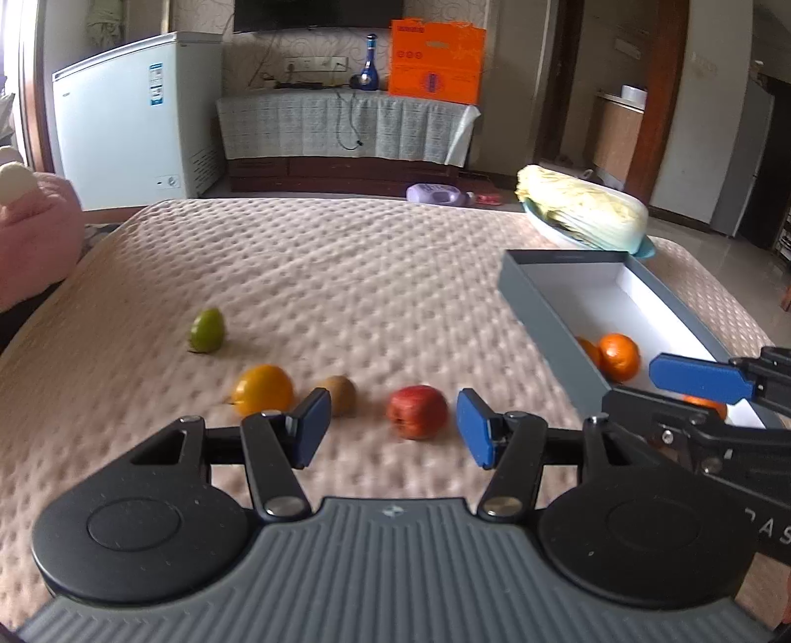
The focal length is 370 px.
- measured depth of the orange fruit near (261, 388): 20.5 cm.
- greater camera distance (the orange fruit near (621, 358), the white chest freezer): The white chest freezer.
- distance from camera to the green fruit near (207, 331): 24.4 cm.
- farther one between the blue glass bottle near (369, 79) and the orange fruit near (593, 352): The blue glass bottle.
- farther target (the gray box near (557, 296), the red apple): The gray box.
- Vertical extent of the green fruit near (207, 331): 2.5 cm.
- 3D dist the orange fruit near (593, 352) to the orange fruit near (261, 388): 23.1 cm.
